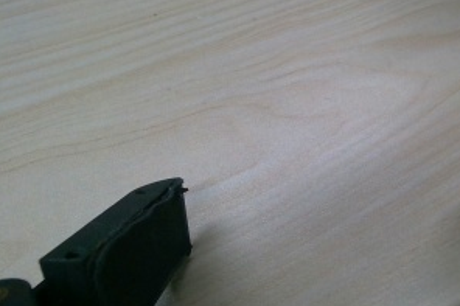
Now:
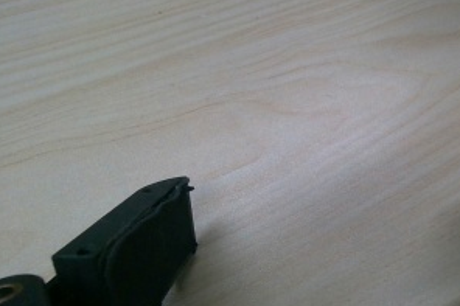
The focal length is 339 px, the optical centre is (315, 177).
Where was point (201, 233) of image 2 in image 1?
[197, 240]
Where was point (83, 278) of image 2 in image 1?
on the gripper
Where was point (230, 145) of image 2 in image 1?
[228, 150]
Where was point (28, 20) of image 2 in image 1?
[21, 24]
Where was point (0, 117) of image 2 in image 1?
out of view
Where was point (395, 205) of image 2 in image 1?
[397, 210]
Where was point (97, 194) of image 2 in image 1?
[92, 202]
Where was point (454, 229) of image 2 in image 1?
[457, 234]
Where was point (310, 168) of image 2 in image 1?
[309, 173]
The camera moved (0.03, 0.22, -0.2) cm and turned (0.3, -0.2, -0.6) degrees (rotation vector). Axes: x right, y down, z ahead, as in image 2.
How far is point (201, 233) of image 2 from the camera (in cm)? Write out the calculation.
In image 1: (197, 240)
Lens distortion: small
Without the rotation = (197, 240) rotated by (-0.3, 0.2, 0.6) degrees = (198, 241)
Parallax in y = 241 - 233 = 8 px, too small to triangulate
Depth ≈ 10.2 cm
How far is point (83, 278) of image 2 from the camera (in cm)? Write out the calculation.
In image 1: it moves with the camera, so can't triangulate
Depth ≈ 5.7 cm
